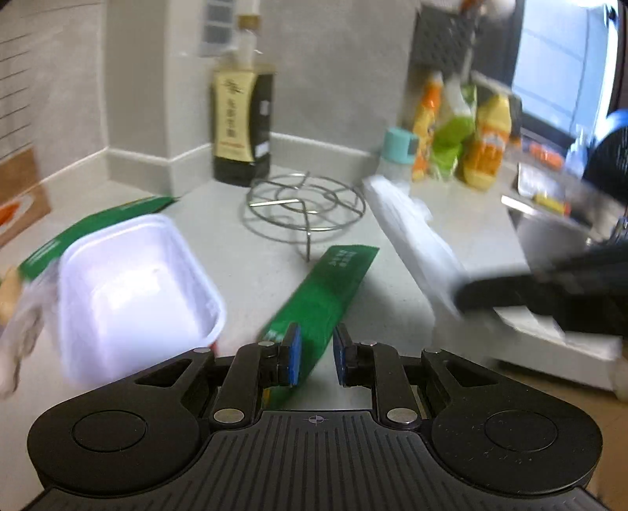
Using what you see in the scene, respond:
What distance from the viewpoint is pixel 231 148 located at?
0.394 m

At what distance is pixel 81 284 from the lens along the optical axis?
8.32 inches

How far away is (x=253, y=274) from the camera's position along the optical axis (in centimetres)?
28.8

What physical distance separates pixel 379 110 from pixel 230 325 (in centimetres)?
39.3

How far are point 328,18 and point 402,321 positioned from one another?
0.459 m

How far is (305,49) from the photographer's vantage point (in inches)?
15.13

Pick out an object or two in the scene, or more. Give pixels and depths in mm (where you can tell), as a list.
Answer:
- pale counter [243, 274]: 286 mm
- white plastic tub [134, 291]: 247 mm
- steel sink [550, 231]: 581 mm
- teal-capped bottle [397, 153]: 370 mm
- dark sauce bottle [241, 121]: 367 mm
- long green packet [330, 291]

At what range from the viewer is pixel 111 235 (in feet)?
0.773

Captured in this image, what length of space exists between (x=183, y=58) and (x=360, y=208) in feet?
1.111

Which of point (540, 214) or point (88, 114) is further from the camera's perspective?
point (540, 214)

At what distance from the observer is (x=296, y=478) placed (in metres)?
0.042

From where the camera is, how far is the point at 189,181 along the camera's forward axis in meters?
0.404

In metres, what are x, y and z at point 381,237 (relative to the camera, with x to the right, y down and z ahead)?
(0.083, -0.029, 0.365)

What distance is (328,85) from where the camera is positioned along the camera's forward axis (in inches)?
16.41

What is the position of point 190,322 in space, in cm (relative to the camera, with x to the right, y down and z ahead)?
(-10.7, 5.3, 23.0)

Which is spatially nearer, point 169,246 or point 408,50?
point 169,246

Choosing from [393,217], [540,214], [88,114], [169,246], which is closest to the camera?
[393,217]

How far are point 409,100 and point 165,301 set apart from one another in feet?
1.504
